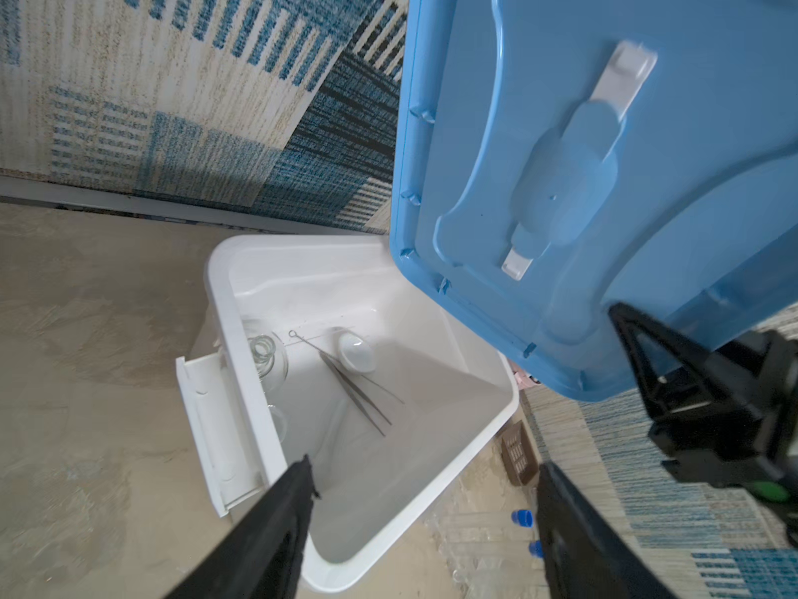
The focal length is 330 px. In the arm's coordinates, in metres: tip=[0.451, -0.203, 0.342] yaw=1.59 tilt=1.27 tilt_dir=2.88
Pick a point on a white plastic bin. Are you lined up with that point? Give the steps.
White plastic bin: at (296, 241)
Where the gripper would land if it went straight down: (157, 553)
Gap right in the picture ≈ -0.017 m, after correcting for the viewing angle (in raw pixels, the point is right of the landing spot)
Gap up in the picture ≈ 0.192 m
Picture right, in the arm's axes = (cos(yaw), sin(yaw)) = (cos(1.59), sin(1.59)) = (-0.019, 1.000)
Picture up, in the arm's axes = (-sin(yaw), cos(yaw)) = (-1.000, -0.019)
Move = gap right · picture right + gap up · picture up = -0.017 · (-0.019, 1.000) + 0.192 · (-1.000, -0.019) = (-0.192, -0.021) m
New position = tip + move = (0.451, -0.203) + (-0.192, -0.021) = (0.259, -0.224) m
Distance to move = √((-0.192)² + (-0.021)²) = 0.193 m
Lined up (within 0.02 m)? 0.193 ≥ 0.02, so no
